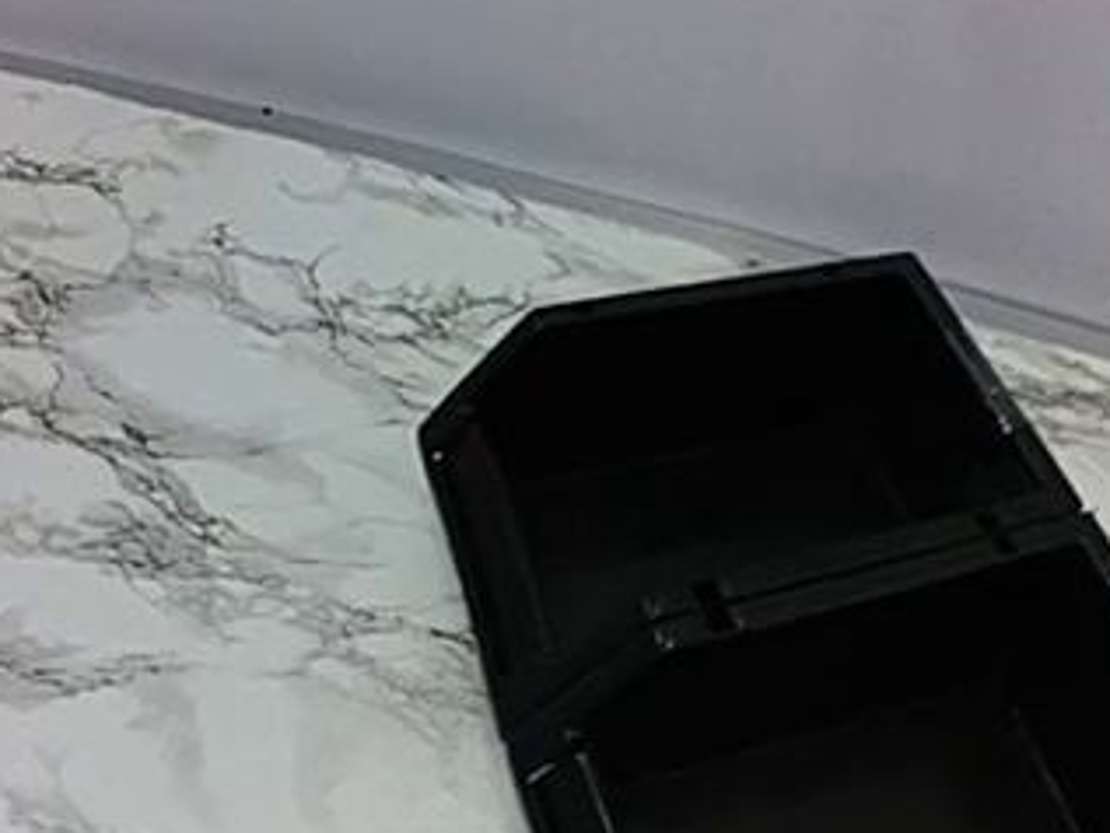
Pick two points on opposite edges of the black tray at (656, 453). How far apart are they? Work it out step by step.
Real size ≈ 18.0 cm
Opposite edges: (453, 549), (972, 347)
Size in the image = √((972 - 453)² + (549 - 347)²) = 557 px
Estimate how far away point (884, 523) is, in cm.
42.6
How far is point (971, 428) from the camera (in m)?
0.38
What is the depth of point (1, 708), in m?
0.35
